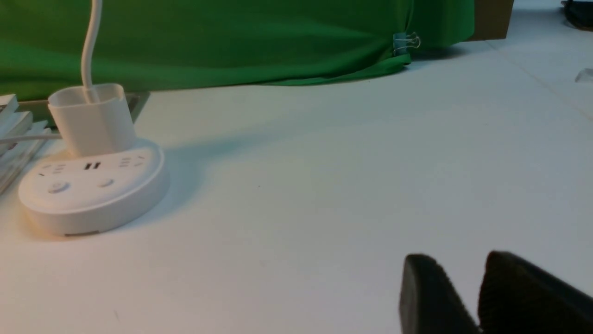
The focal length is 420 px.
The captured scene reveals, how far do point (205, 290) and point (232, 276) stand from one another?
0.021 metres

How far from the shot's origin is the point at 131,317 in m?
0.282

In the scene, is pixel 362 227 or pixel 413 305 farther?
pixel 362 227

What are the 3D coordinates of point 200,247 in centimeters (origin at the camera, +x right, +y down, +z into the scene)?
(-8.3, 5.8, 33.6)

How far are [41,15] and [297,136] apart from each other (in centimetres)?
37.1

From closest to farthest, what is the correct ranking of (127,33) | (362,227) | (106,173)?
1. (362,227)
2. (106,173)
3. (127,33)

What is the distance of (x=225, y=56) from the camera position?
60.0cm

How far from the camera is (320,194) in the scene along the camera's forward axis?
1.267 ft

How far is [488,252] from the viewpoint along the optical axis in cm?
31.3

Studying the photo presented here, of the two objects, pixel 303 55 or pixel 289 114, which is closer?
pixel 289 114

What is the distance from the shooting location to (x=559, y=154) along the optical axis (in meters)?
0.419

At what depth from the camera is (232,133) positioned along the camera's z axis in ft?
1.621

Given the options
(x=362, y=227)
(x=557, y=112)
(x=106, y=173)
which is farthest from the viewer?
(x=557, y=112)

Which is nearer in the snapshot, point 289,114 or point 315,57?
point 289,114

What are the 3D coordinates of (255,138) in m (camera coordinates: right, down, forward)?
(-0.058, -0.041, 0.480)

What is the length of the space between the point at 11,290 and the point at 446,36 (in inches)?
24.32

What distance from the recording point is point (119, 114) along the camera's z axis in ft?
1.307

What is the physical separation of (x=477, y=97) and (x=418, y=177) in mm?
206

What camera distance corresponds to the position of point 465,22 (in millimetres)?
638

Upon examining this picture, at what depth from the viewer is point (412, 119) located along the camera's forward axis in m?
0.499

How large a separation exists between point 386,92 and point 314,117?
0.386ft

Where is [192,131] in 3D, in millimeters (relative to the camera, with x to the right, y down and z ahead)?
(-136, -52, 506)

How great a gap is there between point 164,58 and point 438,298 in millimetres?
583
